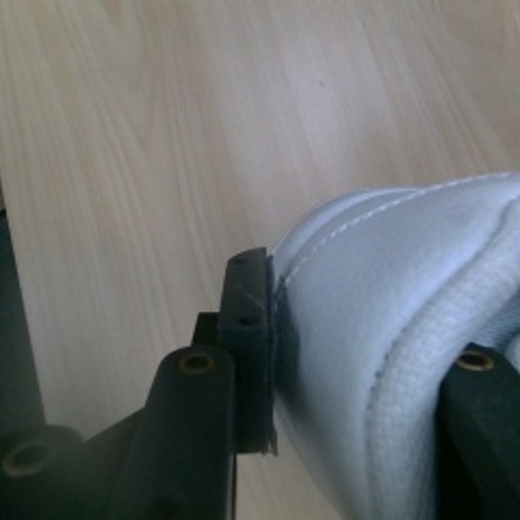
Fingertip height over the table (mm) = 102
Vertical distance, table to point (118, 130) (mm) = 0
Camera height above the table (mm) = 214
